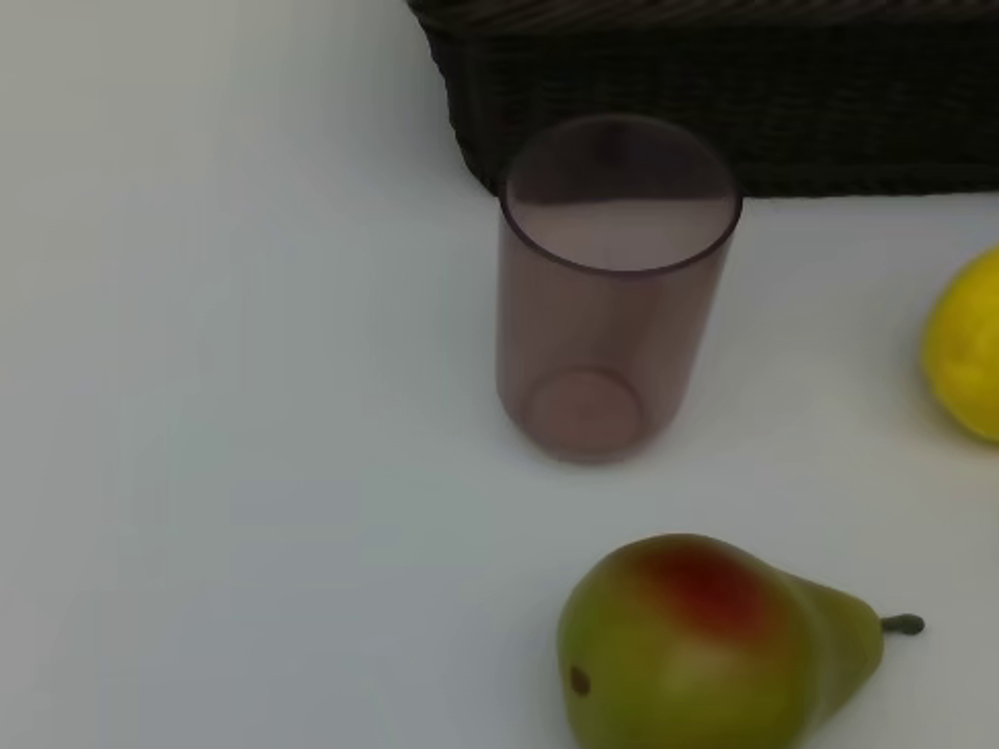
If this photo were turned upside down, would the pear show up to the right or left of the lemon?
Right.
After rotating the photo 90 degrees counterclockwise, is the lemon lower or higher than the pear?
Higher.
